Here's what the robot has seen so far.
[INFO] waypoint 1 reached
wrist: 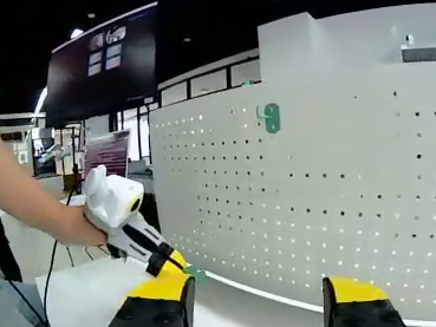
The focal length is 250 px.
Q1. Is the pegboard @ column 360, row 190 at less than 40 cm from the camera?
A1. yes

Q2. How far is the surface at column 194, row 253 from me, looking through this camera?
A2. about 53.5 cm

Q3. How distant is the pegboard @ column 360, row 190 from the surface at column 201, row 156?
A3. about 29.1 cm

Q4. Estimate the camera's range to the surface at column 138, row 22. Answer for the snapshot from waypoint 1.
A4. about 71.0 cm

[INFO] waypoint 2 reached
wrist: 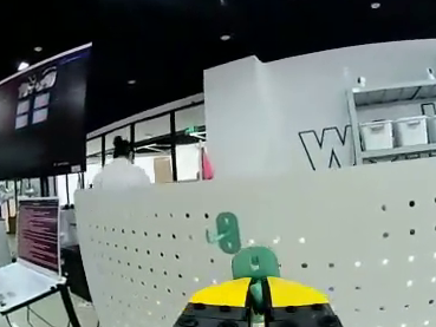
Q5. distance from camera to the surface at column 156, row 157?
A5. about 438.1 cm

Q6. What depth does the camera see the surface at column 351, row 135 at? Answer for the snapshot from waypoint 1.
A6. about 28.4 cm

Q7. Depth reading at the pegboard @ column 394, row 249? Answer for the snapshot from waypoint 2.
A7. about 17.1 cm

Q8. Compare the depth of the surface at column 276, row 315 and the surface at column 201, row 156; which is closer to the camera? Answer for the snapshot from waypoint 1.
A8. the surface at column 276, row 315

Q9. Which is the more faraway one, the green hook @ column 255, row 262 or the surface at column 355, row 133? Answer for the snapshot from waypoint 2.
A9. the surface at column 355, row 133

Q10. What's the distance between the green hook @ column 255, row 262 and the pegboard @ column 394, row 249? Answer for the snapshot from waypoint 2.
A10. about 14.4 cm

